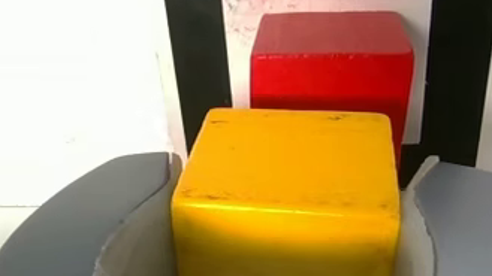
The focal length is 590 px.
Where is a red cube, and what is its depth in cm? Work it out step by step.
Pixel: (332, 70)
Edge pixels: (250, 58), (412, 87)
Span in the image = √((412 - 250)² + (87 - 58)²) = 165 px
Actual span ≈ 4.0 cm
Depth = focal length · actual span / span in the image = 590 · 4.0 / 165 = 14.3 cm
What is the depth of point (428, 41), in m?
0.175
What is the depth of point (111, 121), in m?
0.211
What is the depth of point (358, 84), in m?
0.145
